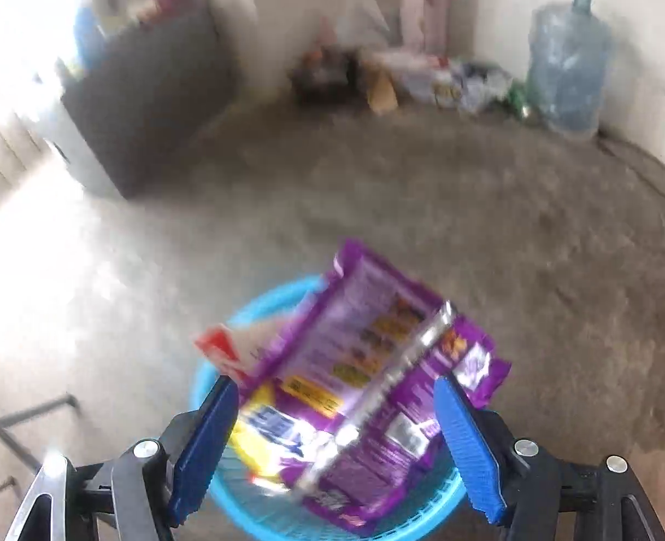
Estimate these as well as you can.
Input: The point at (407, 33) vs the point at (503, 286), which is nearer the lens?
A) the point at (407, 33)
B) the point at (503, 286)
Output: B
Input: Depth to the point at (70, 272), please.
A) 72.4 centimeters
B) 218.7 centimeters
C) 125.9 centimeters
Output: A
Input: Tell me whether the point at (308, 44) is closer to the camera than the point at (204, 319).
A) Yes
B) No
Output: B
